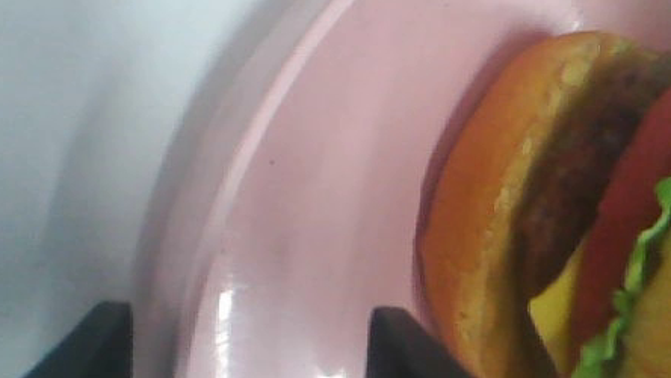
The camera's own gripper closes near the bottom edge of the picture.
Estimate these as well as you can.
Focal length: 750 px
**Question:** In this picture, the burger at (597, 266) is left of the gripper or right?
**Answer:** right

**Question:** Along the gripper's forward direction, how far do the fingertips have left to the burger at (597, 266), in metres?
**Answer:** 0.035 metres

